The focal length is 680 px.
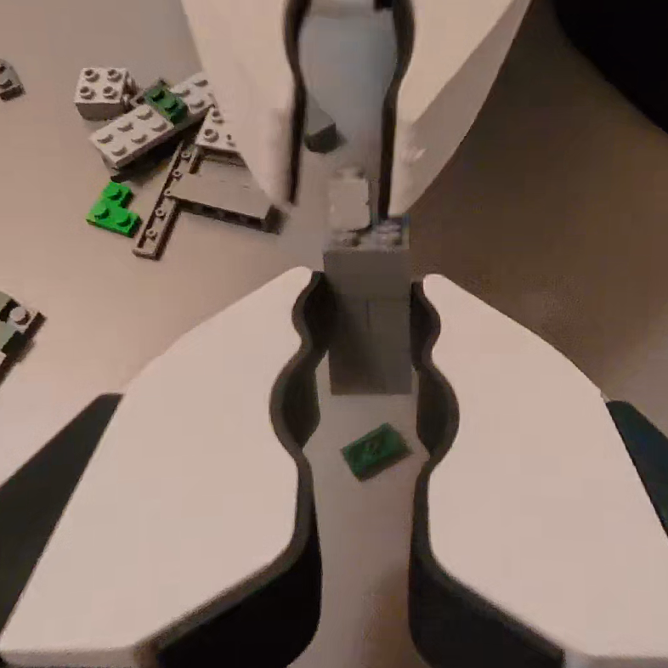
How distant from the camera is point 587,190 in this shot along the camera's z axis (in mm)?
223

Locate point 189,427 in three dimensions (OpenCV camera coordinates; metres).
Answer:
(-0.018, 0.012, 0.089)

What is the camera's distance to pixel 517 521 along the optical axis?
0.075 meters

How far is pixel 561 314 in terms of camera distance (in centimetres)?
20.5

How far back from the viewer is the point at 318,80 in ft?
0.823

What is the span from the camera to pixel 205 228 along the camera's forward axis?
0.745ft

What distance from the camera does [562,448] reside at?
85 mm

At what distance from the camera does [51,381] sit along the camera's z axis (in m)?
0.208

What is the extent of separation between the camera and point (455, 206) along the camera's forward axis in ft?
0.735

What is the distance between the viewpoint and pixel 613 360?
7.80 inches
